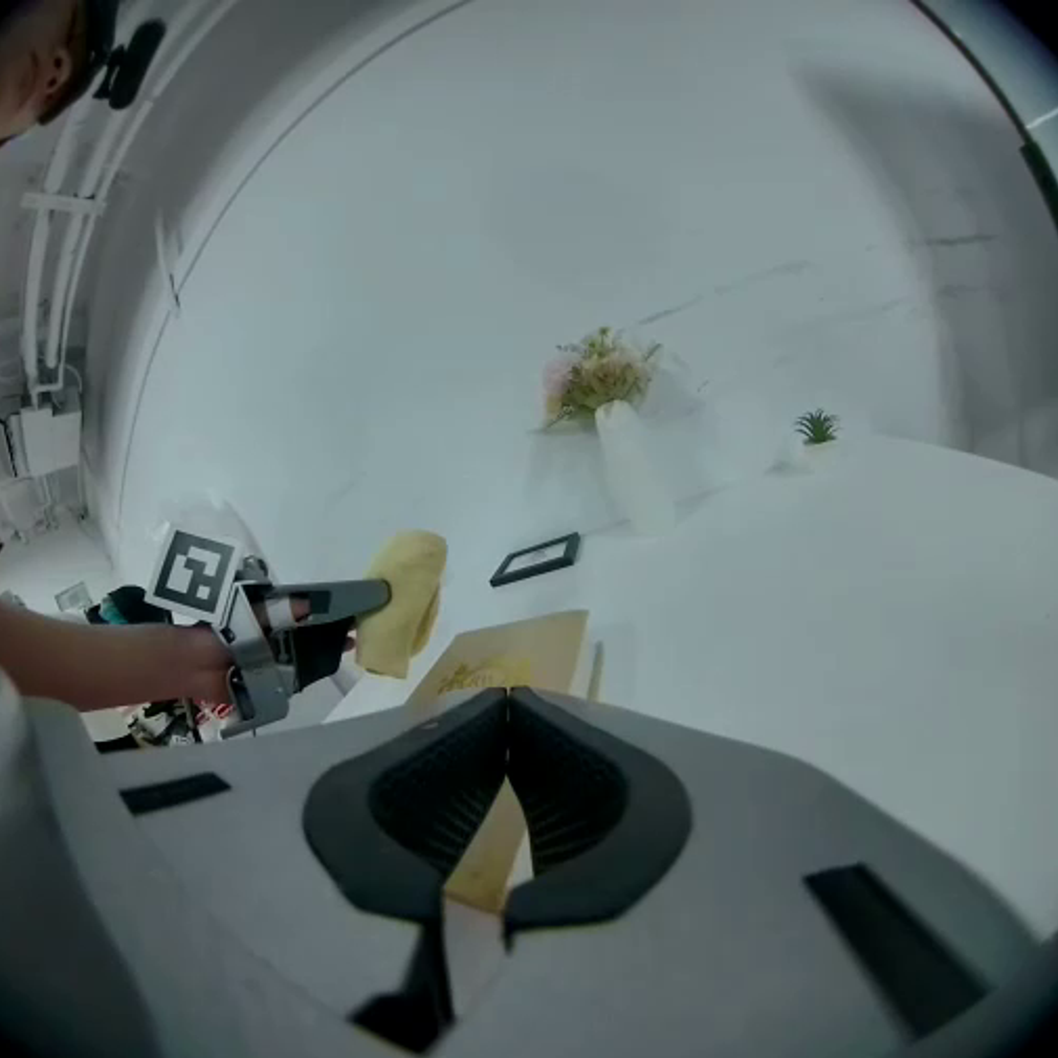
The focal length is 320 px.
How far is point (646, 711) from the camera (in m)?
0.198
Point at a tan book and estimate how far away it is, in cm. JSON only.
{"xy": [539, 654], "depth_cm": 23.8}
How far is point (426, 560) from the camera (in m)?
0.309
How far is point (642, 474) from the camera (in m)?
0.427
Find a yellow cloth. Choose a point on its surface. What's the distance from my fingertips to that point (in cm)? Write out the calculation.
Where the fingertips would meet: pixel (492, 678), depth ≈ 10.7 cm
Yellow cloth: pixel (413, 560), depth ≈ 30.3 cm
Forward = object depth - fingertip depth = 30.3 - 10.7 = 19.6 cm
Right of the fingertips ≈ -9.0 cm
Down from the fingertips ≈ -2.3 cm
Distance = √(forward² + right² + down²) = √(19.6² + (-9.0)² + (-2.3)²) = 21.7 cm
